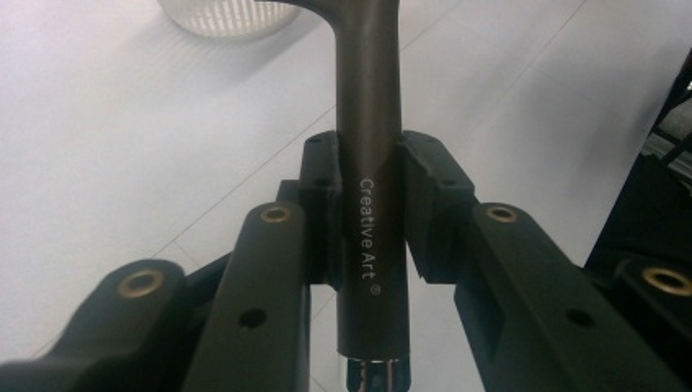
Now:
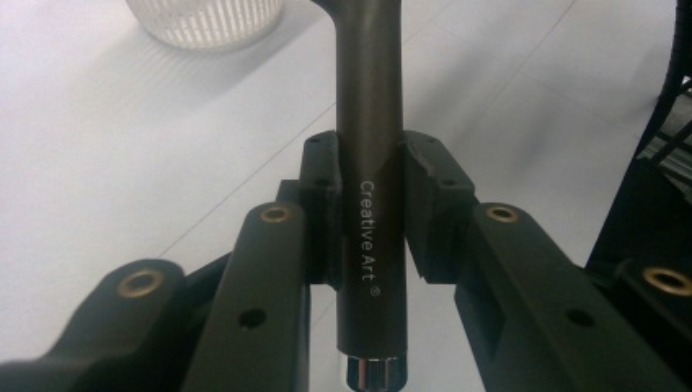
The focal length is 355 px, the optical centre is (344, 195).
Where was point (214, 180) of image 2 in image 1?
[233, 162]
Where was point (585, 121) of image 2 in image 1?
[593, 116]
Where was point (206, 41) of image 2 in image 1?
[228, 30]
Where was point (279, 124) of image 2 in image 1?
[296, 112]
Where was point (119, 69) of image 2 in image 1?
[144, 55]
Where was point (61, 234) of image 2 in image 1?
[90, 208]
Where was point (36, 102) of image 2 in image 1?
[67, 84]
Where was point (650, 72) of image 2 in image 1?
[661, 70]
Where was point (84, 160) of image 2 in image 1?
[111, 140]
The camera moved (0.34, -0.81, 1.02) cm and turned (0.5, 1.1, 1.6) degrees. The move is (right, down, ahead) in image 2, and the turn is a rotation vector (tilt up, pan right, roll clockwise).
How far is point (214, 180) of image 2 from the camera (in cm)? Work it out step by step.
Same point in image 1: (233, 162)
Lens distortion: small
Corrected for the turn = (233, 162) rotated by (-0.5, -1.1, -1.6) degrees = (225, 168)
Disparity in y = 168 - 180 = -12 px
Pixels from centre = 168 - 195 = -27 px
Depth = (focal length × move down - pixels from centre × move ahead) / disparity = (355 × (-0.81) - (-27) × 1.02) / (-12) = (-287.55 - (-27.54)) / (-12) = -260.01 / (-12) = 21.7 cm
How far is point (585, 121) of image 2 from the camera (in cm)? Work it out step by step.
Same point in image 1: (593, 116)
Lens distortion: small
Corrected for the turn = (593, 116) rotated by (-0.5, -1.1, -1.6) degrees = (580, 114)
Disparity in y = 114 - 121 = -7 px, too small to triangulate
Depth by eye ≈ 27.7 cm
